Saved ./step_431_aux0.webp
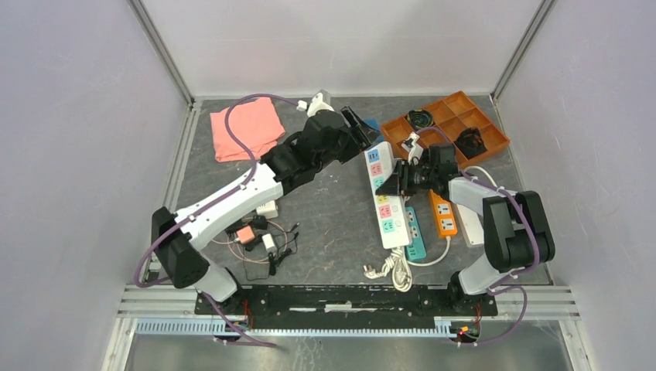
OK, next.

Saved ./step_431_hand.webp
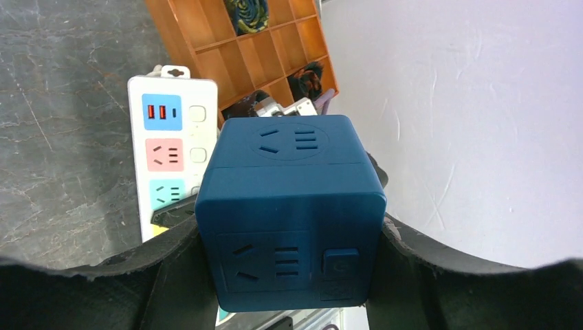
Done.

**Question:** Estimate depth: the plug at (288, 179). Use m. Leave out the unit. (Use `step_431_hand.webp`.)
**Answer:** 0.095

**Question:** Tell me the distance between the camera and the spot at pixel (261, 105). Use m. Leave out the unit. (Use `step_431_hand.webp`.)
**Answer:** 0.316

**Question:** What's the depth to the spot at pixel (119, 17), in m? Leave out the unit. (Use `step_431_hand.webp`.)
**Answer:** 0.362

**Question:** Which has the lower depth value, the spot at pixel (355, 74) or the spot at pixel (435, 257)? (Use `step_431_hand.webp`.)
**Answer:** spot at pixel (435, 257)

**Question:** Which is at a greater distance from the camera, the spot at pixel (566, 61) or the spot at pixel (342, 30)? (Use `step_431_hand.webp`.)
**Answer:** spot at pixel (342, 30)

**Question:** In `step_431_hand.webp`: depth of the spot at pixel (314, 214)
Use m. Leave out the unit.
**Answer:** 0.092

